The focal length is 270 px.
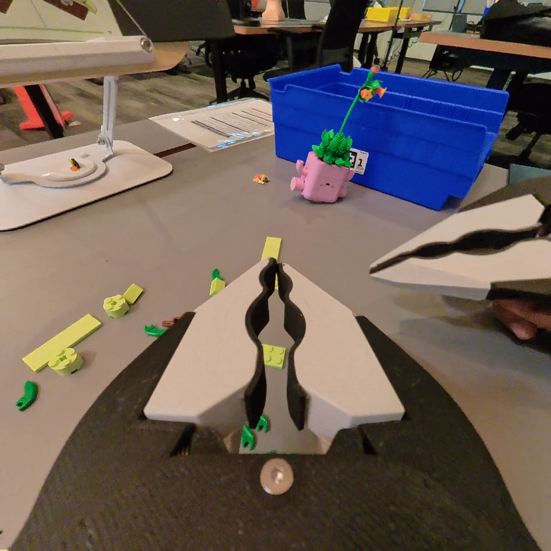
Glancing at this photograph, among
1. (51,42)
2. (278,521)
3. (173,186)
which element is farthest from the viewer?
(173,186)

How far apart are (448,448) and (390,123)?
1.186 ft

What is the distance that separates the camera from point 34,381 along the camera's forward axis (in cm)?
18.3

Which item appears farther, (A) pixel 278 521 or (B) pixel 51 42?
(B) pixel 51 42

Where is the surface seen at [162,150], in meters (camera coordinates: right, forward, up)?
(-0.184, 0.467, 0.203)

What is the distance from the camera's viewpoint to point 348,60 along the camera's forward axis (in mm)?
2090

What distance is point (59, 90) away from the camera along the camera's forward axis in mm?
3175

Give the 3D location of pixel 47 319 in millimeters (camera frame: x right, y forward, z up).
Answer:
(-178, 219, -35)

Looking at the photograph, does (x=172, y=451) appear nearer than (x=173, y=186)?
Yes

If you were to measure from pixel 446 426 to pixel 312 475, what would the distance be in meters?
0.034

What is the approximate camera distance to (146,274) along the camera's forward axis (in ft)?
0.849

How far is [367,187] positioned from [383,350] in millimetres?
367

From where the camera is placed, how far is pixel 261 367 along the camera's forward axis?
7.5 cm

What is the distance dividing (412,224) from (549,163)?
3018mm

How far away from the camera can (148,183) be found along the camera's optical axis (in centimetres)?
38.5

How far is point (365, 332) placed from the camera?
8.7 cm

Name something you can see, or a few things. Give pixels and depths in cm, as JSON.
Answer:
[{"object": "bin", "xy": [415, 140], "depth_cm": 32.3}, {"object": "table", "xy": [174, 231], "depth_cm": 30.7}]

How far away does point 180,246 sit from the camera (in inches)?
11.42
